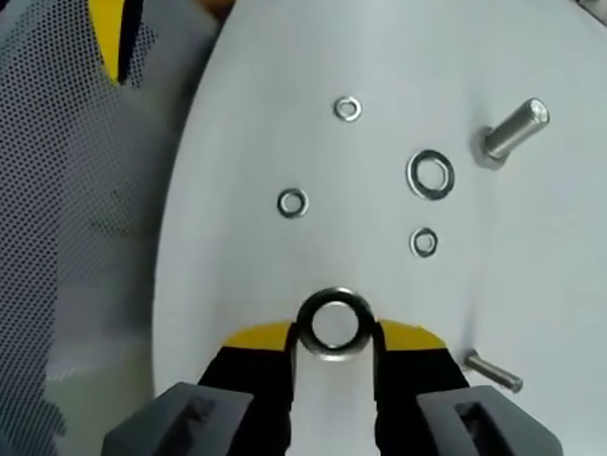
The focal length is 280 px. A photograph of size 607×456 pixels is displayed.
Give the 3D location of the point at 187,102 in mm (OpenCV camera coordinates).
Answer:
(-100, -103, 206)

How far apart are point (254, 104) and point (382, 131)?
3.66 inches

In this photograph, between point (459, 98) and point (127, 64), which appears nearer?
point (127, 64)

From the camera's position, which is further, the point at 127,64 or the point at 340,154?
the point at 340,154

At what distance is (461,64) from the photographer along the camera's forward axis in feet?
0.606

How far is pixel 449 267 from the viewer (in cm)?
16.7

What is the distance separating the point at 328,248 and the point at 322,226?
14mm

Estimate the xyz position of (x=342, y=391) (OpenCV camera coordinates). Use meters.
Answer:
(0.023, 0.107, 0.161)

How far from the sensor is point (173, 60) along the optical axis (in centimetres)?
18.4

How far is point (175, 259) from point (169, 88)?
135 millimetres

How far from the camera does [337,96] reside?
7.29 inches

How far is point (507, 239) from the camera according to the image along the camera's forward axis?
0.166m

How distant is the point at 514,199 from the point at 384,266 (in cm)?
11.7

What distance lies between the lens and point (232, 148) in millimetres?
184

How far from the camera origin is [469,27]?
19.0 centimetres

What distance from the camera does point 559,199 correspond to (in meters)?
0.167

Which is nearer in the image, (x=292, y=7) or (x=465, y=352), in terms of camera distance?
(x=465, y=352)
